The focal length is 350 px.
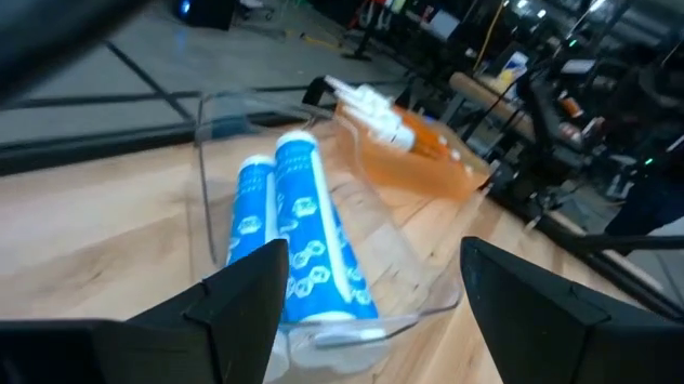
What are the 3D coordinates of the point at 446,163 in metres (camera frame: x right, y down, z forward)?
(0.171, -0.046, 0.572)

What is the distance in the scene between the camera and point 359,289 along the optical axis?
11.42 inches

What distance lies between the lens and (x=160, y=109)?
1974mm

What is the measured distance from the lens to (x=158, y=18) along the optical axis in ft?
9.44

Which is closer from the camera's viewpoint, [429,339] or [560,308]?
[560,308]

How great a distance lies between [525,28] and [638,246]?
10.458 ft

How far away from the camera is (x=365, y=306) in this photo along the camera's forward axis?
276 millimetres

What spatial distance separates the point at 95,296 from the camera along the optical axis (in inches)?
9.71

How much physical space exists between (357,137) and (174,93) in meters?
1.97

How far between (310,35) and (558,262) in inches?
160.96

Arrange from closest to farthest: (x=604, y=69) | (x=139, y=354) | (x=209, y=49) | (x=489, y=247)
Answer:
(x=139, y=354), (x=489, y=247), (x=604, y=69), (x=209, y=49)

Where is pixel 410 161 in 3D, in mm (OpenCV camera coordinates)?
(107, -47, 545)

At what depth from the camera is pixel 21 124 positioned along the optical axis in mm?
1462

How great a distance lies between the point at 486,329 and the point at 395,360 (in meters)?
0.25

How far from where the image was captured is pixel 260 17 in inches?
146.54

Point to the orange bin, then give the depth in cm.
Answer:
(431, 163), 56.1 cm

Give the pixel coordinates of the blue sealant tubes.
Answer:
(311,235)

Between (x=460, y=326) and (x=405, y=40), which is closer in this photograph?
(x=460, y=326)

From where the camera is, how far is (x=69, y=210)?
0.952 ft
